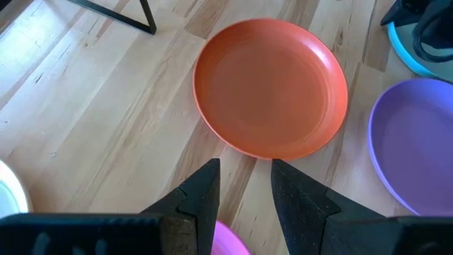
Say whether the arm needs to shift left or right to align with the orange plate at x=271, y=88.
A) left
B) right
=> B
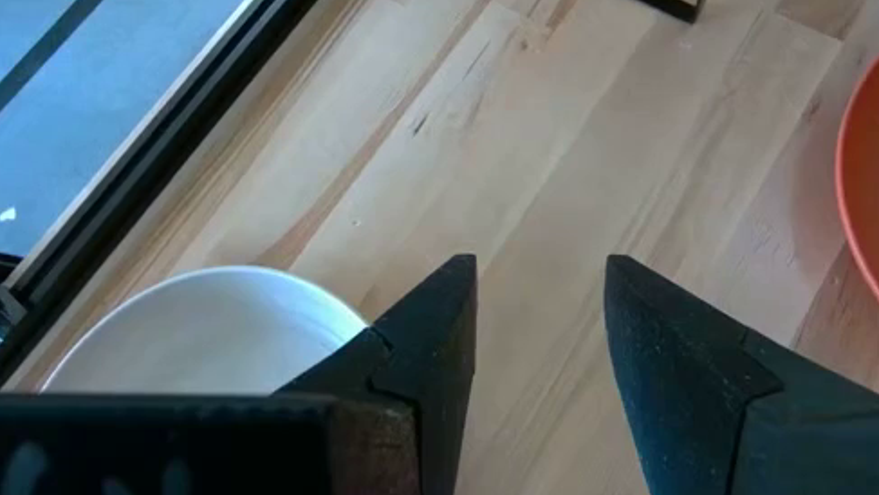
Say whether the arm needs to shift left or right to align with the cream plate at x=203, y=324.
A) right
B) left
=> B
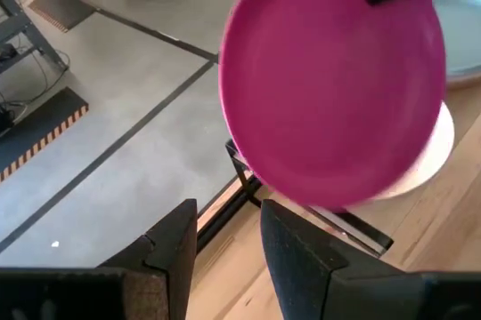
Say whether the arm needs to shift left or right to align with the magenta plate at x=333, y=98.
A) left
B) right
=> B
